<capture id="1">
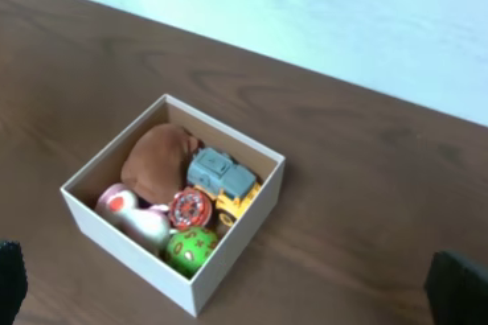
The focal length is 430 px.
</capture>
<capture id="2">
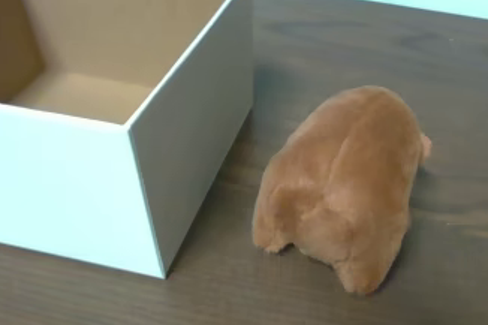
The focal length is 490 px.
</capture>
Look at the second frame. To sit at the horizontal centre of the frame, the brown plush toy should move left.
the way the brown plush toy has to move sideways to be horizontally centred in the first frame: right.
